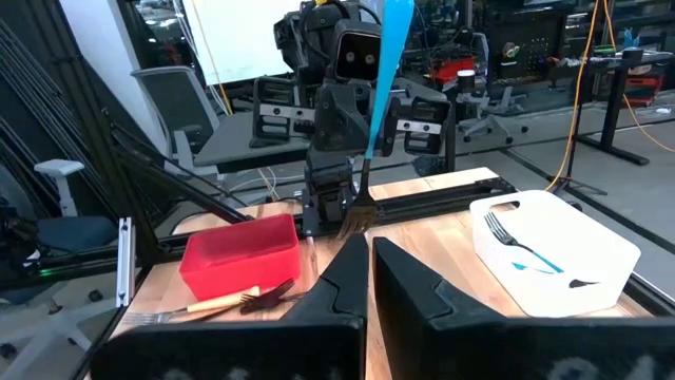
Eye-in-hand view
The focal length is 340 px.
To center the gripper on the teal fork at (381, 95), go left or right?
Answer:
right
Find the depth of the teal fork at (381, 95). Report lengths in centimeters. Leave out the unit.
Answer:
22.5
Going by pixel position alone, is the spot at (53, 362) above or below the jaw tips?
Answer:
below
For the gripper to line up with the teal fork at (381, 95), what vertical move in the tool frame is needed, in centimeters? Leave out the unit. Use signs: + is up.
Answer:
+3.4
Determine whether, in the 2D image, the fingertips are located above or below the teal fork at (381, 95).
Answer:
below
